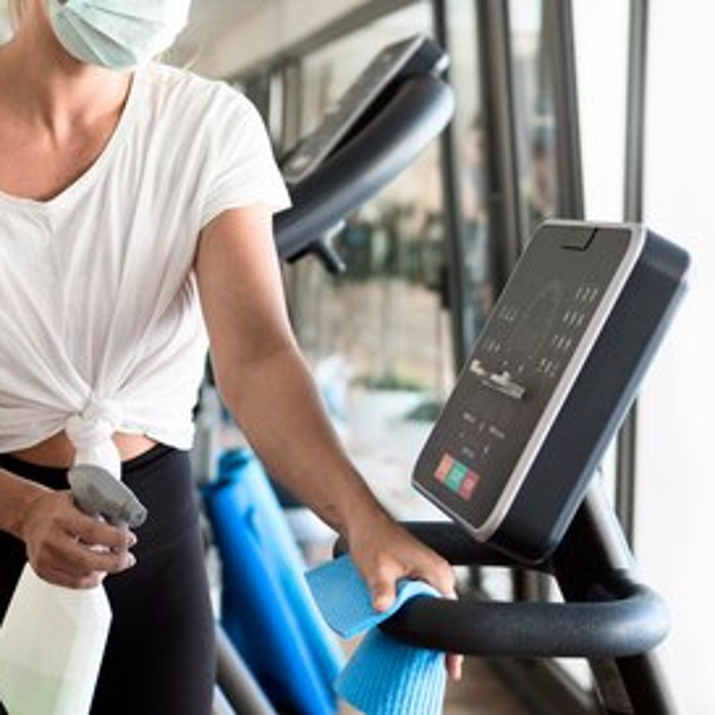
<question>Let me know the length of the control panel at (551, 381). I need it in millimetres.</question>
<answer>355 millimetres</answer>
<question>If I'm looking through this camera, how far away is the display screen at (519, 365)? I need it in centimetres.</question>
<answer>309.4 centimetres</answer>
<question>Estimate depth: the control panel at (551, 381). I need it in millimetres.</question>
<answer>3017 millimetres</answer>
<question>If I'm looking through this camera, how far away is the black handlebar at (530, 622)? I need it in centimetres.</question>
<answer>315.7 centimetres</answer>
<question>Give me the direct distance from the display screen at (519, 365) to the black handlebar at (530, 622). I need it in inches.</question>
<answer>11.1 inches</answer>
